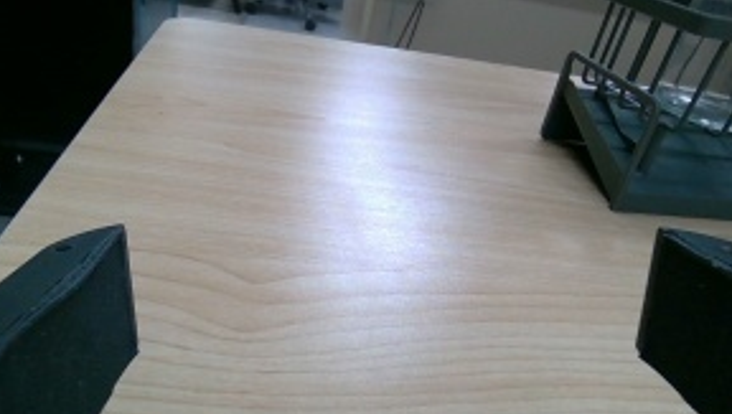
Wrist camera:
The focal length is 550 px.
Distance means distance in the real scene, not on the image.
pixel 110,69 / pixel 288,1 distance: 2458 millimetres
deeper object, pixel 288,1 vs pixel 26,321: pixel 288,1
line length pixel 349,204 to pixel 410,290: 62 millimetres
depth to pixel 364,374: 171 millimetres
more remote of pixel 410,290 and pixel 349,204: pixel 349,204
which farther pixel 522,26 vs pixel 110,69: pixel 522,26
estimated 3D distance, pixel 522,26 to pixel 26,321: 1748 millimetres
